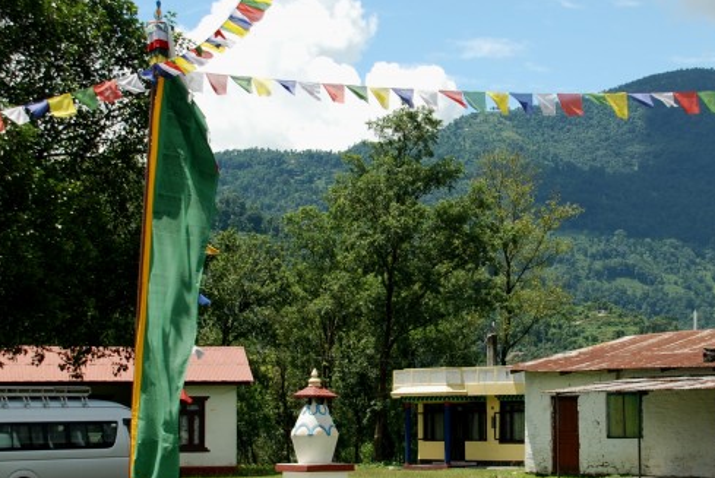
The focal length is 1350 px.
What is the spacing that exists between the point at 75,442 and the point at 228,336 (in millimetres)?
48809

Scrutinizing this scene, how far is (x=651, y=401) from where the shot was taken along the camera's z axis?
1349 inches

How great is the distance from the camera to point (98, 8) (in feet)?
88.7

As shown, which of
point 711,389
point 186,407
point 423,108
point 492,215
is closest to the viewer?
point 711,389

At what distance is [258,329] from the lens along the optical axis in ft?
236

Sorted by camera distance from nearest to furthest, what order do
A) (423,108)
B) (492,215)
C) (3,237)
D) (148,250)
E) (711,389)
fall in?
(148,250) → (3,237) → (711,389) → (423,108) → (492,215)

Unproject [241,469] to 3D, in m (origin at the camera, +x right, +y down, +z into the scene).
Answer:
(-3.66, 7.35, 43.35)

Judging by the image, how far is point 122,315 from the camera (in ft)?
87.0

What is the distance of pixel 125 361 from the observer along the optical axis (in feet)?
98.2

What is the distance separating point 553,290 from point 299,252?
11.5 m

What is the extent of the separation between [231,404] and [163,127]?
2527 centimetres

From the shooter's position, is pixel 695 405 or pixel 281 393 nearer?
pixel 695 405

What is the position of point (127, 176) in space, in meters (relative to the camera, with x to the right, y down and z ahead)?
(-4.58, -1.26, 27.41)

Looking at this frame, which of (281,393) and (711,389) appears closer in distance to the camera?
(711,389)

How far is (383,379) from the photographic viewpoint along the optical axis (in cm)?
5425

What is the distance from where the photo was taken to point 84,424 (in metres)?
23.4

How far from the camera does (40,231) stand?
2363 cm

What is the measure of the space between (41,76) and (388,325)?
2961cm

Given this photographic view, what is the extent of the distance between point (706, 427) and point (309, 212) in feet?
90.3

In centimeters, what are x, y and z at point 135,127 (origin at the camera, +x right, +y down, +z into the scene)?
(-441, -221, 2724)

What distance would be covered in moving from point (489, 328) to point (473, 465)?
28.1m

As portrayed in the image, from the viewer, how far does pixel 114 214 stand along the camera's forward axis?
27.7 meters

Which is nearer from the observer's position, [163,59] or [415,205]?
[163,59]
